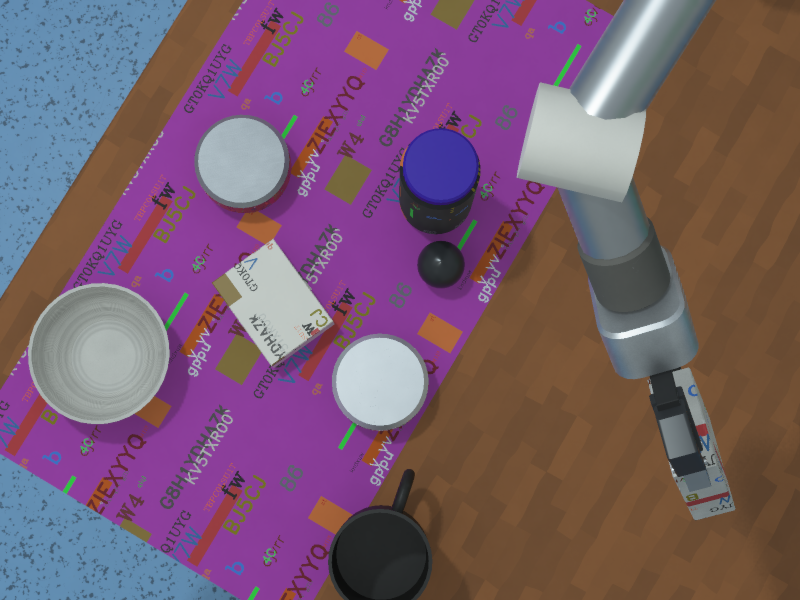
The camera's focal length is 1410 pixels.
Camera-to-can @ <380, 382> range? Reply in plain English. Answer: About 1.24 m from the camera.
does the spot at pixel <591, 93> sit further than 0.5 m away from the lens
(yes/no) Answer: Yes
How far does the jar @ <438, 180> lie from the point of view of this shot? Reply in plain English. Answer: 1.14 m.
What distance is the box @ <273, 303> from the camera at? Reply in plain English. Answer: I'd estimate 1.25 m.
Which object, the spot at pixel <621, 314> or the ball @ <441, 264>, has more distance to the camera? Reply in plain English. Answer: The ball @ <441, 264>.
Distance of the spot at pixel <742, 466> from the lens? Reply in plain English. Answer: Around 1.27 m.
